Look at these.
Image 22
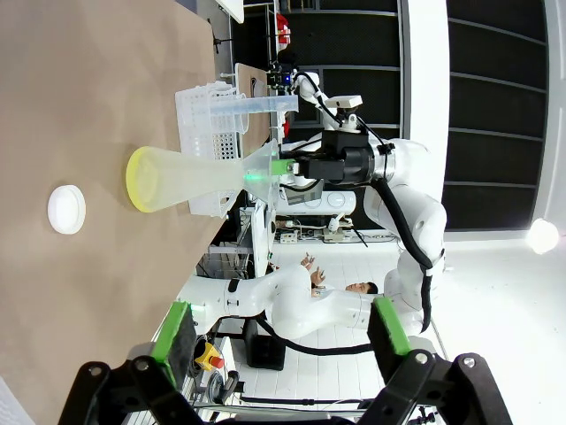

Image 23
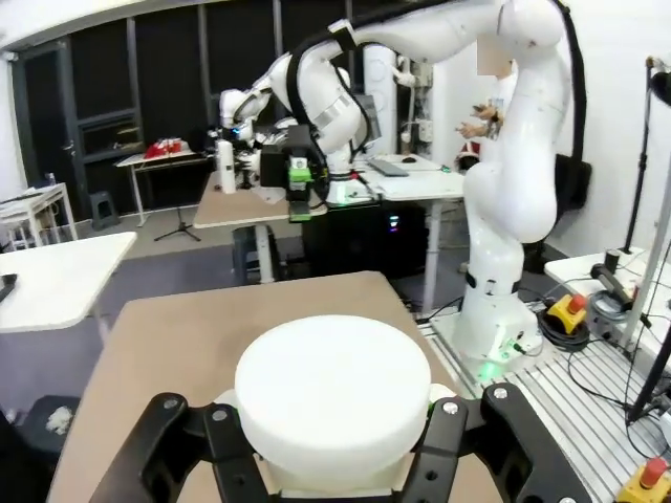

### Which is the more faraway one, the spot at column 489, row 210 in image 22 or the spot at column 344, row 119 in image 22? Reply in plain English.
The spot at column 489, row 210 in image 22 is further away.

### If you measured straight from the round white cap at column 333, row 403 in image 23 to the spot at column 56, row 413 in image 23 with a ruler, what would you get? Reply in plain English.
Somewhere around 1350 mm.

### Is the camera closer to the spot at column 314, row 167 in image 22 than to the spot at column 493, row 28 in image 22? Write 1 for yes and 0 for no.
1

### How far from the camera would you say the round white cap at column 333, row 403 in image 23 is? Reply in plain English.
Roughly 94 mm from the viewpoint.

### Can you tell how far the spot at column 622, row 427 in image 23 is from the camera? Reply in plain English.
Looks like 524 mm.

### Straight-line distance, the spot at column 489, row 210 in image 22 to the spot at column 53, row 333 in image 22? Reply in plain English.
Looks like 5911 mm.

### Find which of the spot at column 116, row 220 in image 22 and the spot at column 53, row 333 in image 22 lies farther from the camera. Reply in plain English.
The spot at column 116, row 220 in image 22.

